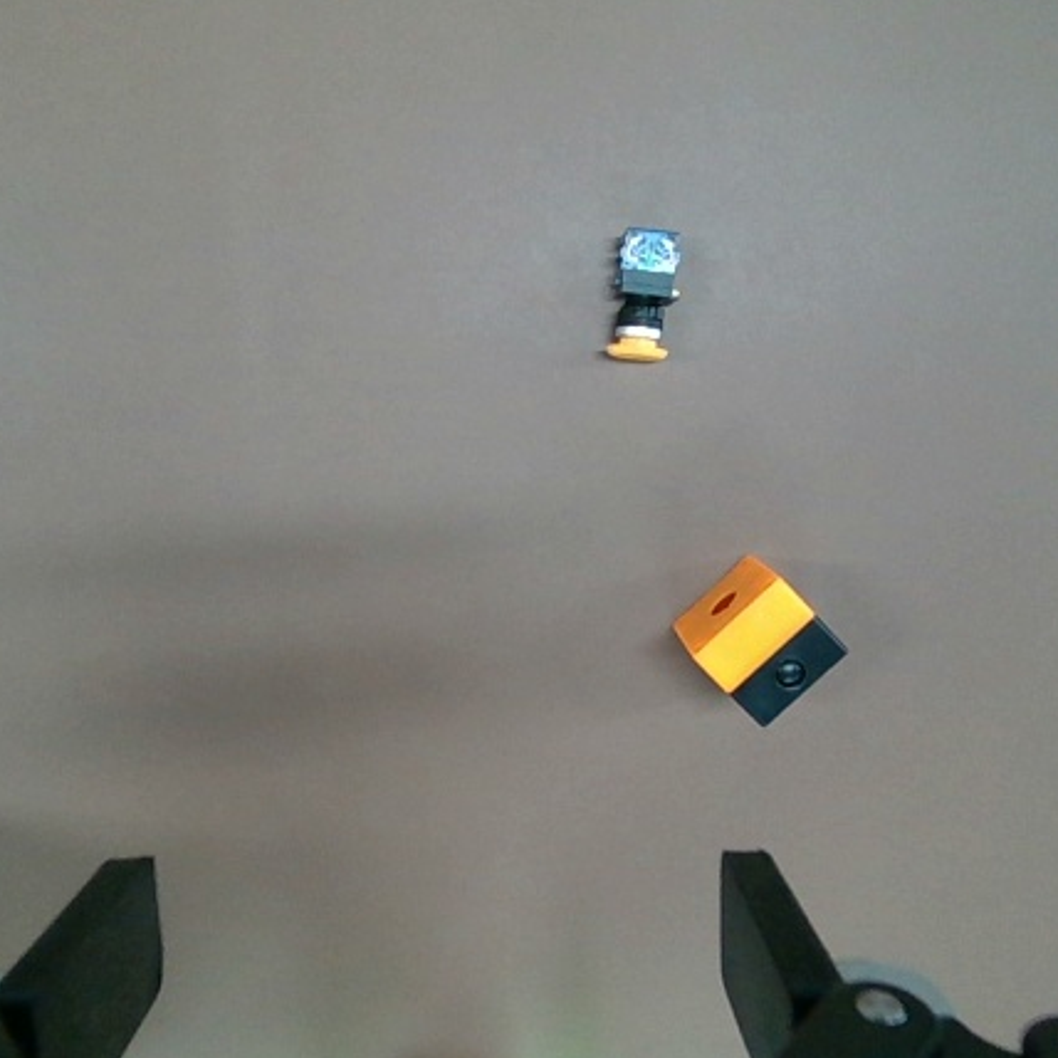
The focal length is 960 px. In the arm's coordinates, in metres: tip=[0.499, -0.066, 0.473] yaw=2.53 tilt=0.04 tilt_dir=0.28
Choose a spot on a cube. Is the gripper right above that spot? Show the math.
Cube: pixel (755, 636)
Spot straight below the gripper: (497, 506)
Gap right in the picture ≈ 0.155 m
Gap up in the picture ≈ -0.071 m
Picture right, in the arm's axes = (cos(yaw), sin(yaw)) = (cos(2.53), sin(2.53)) = (-0.819, 0.574)
Picture up, in the arm's axes = (-sin(yaw), cos(yaw)) = (-0.574, -0.819)
Move = gap right × picture right + gap up × picture up = 0.155 × (-0.819, 0.574) + (-0.071) × (-0.574, -0.819) = (-0.086, 0.147) m
Goal = tip + move = (0.499, -0.066) + (-0.086, 0.147) = (0.413, 0.081) m
Length of the move = √((-0.086)² + 0.147²) = 0.170 m
Lined up (within 0.02 m)? 0.170 ≥ 0.02, so no
